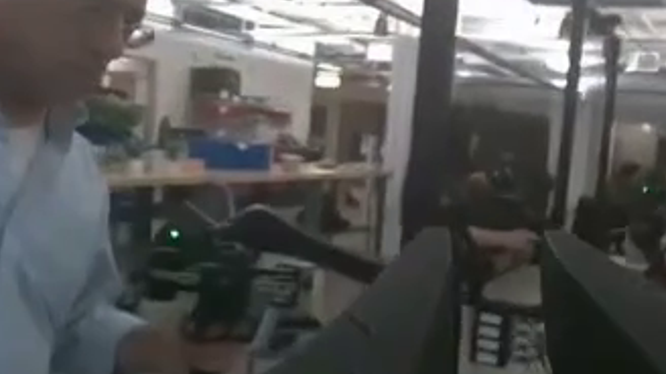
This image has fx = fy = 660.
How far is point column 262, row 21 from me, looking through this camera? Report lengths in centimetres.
455.4 centimetres

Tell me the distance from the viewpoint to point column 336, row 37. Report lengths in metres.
4.527 metres

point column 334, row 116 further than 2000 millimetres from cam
Yes

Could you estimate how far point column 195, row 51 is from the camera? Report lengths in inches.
174.7 inches

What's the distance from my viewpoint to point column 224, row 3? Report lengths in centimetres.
444.2 centimetres

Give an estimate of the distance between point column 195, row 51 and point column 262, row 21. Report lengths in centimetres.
49.5 centimetres

